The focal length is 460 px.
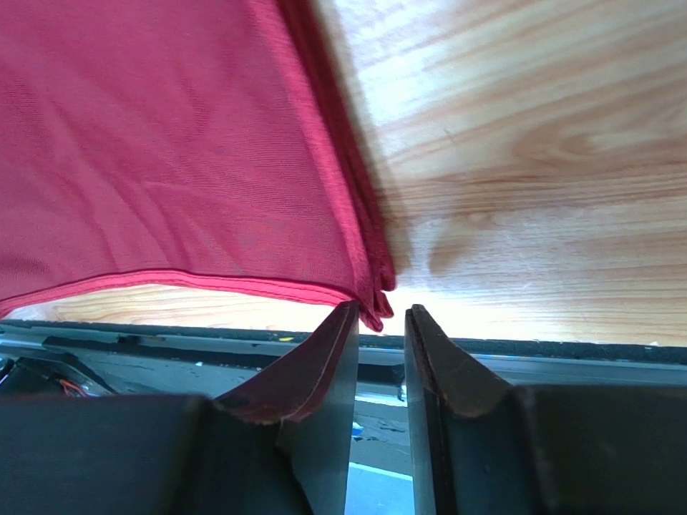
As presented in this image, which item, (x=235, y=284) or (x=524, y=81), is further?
(x=235, y=284)

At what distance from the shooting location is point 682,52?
0.240ft

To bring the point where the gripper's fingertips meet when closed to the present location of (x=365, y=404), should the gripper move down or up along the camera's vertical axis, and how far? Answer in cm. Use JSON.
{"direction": "down", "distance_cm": 6.3}

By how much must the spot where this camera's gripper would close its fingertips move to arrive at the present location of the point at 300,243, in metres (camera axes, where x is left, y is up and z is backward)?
(0.026, 0.021, -0.008)

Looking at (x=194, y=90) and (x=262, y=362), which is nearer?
(x=194, y=90)

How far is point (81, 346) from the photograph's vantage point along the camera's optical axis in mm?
416

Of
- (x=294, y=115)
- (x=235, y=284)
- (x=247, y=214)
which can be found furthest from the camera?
(x=235, y=284)

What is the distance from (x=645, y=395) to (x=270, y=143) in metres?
0.114

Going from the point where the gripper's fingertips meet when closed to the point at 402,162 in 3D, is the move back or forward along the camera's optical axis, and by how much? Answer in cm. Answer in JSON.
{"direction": "back", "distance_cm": 3.2}

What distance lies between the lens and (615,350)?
0.460 ft

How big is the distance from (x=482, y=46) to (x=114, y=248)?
0.618 ft

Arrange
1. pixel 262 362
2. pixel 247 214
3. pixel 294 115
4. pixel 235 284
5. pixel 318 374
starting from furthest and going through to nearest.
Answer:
pixel 262 362 → pixel 235 284 → pixel 247 214 → pixel 294 115 → pixel 318 374

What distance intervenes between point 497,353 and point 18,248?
0.746ft

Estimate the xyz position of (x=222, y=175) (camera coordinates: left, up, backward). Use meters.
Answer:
(0.038, 0.026, -0.148)

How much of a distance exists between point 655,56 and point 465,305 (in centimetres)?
9.3

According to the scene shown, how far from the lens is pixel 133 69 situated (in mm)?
131

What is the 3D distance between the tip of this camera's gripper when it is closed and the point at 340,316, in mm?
25

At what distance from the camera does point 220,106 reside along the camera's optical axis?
5.00 inches

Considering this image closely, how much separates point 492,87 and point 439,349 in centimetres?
5.6

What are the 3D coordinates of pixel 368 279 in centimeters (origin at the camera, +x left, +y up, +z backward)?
(-0.8, -0.7, -14.6)

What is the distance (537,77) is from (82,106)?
138mm

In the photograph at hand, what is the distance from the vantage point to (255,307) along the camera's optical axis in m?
0.218

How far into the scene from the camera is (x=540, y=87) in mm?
88

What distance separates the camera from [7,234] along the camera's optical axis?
0.229m

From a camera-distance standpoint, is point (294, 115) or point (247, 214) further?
point (247, 214)

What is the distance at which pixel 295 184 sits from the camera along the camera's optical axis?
13.8 cm

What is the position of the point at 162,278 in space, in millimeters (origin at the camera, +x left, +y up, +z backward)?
(82, -10, -219)
